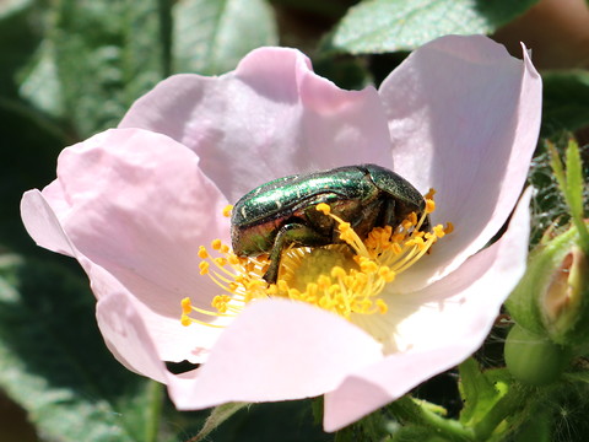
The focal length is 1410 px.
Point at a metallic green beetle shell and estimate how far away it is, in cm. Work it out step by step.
Location: (309, 226)
Edge pixels: (231, 228), (415, 189)
Apparent size = sqrt((415 - 231)^2 + (228 - 189)^2) = 188 px
True size ≈ 1.6 cm
Distance = focal length * true size / apparent size = 1410 * 1.6 / 188 = 12.0 cm
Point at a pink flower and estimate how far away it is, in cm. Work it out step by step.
Location: (275, 136)
Edge pixels: (39, 243), (525, 173)
Apparent size = sqrt((525 - 39)^2 + (243 - 173)^2) = 491 px
True size ≈ 4.4 cm
Distance = focal length * true size / apparent size = 1410 * 4.4 / 491 = 12.6 cm
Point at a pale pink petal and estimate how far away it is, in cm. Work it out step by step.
Location: (265, 122)
Edge pixels: (128, 112), (385, 127)
Apparent size = sqrt((385 - 128)^2 + (127 - 112)^2) = 257 px
True size ≈ 2.4 cm
Distance = focal length * true size / apparent size = 1410 * 2.4 / 257 = 13.2 cm
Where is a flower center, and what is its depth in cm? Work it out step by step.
Location: (319, 270)
Edge pixels: (182, 302), (452, 228)
Apparent size = sqrt((452 - 182)^2 + (302 - 228)^2) = 280 px
True size ≈ 2.5 cm
Distance = focal length * true size / apparent size = 1410 * 2.5 / 280 = 12.6 cm
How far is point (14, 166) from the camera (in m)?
0.17
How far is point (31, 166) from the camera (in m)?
0.17
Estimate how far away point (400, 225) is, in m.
0.13
